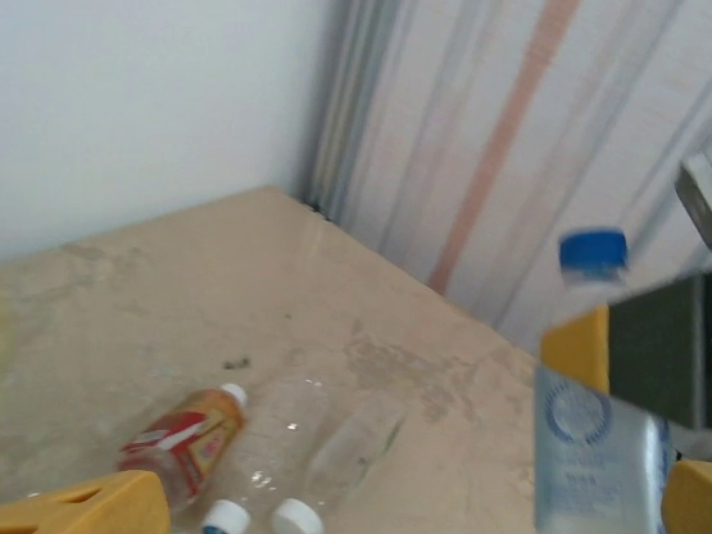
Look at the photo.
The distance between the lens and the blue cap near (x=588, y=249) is 0.240 meters.
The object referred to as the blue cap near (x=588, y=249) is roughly 0.031 meters long.
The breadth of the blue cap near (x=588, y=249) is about 0.020 meters.
